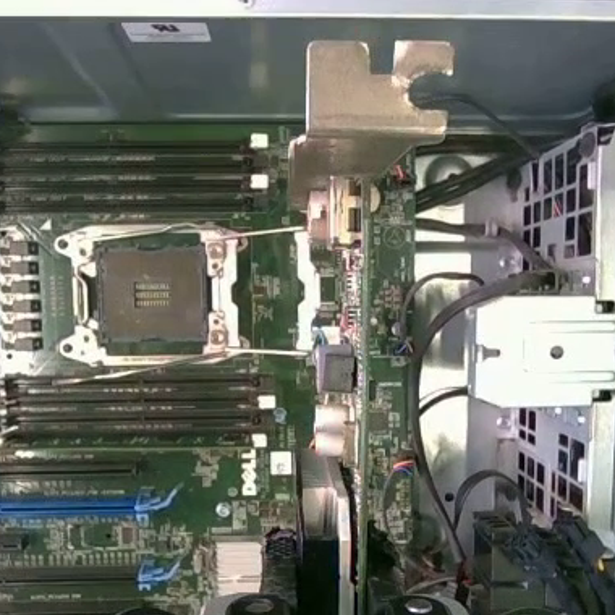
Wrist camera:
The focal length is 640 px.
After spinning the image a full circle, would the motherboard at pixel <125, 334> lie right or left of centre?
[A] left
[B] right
A

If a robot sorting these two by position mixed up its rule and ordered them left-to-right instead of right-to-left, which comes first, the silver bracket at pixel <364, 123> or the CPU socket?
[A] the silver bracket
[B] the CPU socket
B

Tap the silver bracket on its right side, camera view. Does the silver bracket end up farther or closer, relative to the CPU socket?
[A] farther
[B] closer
B

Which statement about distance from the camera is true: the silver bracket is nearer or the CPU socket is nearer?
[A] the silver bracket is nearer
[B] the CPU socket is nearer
A

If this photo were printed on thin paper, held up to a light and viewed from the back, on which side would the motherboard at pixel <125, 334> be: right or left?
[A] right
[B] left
A

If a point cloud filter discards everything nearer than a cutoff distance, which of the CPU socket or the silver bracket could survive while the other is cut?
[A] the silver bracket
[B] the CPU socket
B

